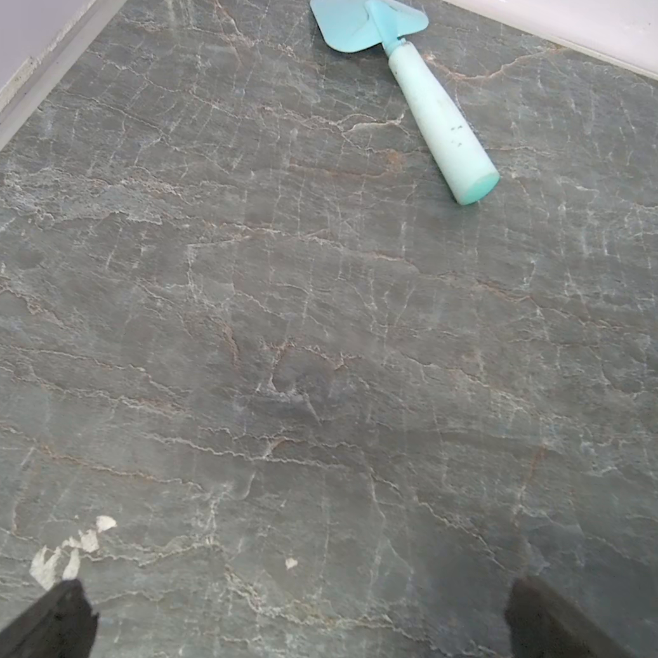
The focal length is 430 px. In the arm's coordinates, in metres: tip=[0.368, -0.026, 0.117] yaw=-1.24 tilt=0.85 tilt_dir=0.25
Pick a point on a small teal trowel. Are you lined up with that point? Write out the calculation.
Small teal trowel: at (358, 18)
Going straight down, the gripper lands at: (269, 575)
Offset right in the image ≈ 0.052 m
Offset up in the image ≈ 0.313 m
Image right, in the arm's axes = (cos(yaw), sin(yaw)) = (cos(-1.24), sin(-1.24)) = (0.325, -0.946)
Image up, in the arm's axes = (-sin(yaw), cos(yaw)) = (0.946, 0.325)
Move = offset right × image right + offset up × image up = 0.052 × (0.325, -0.946) + 0.313 × (0.946, 0.325) = (0.313, 0.053) m
Target = tip + move = (0.368, -0.026) + (0.313, 0.053) = (0.681, 0.027) m
Length of the move = √(0.313² + 0.053²) = 0.317 m
Lined up (within 0.02 m)? 0.317 ≥ 0.02, so no
